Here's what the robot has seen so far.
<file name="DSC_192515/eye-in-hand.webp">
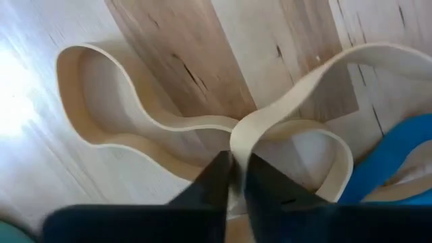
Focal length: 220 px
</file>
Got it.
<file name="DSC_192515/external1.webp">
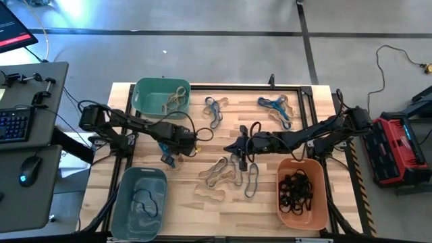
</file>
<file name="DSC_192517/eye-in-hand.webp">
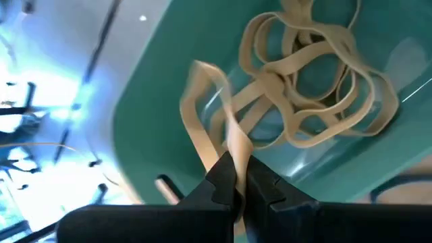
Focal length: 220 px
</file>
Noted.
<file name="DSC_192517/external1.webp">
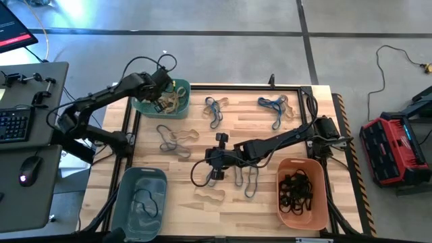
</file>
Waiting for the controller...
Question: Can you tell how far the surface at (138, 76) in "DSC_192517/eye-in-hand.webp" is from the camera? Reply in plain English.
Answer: The depth is 18.1 centimetres.

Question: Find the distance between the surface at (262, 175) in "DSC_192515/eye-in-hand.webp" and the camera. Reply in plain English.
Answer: The depth is 7.7 centimetres.

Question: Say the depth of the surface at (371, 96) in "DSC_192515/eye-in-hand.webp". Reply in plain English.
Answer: 10.1 centimetres or so.

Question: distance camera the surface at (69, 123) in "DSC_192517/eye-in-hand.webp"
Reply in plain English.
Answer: It's roughly 204.7 centimetres from the lens.

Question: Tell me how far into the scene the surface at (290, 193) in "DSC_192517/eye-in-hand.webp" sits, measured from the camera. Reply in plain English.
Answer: 6.3 centimetres or so.

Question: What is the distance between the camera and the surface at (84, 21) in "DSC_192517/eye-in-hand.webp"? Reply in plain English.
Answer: It's about 173.9 centimetres away.

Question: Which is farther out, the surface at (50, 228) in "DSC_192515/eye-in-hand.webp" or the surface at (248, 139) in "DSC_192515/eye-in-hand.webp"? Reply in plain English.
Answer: It would be the surface at (248, 139) in "DSC_192515/eye-in-hand.webp".

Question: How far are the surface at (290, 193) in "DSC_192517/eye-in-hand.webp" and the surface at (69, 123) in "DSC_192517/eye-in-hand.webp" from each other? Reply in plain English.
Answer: 244.1 centimetres

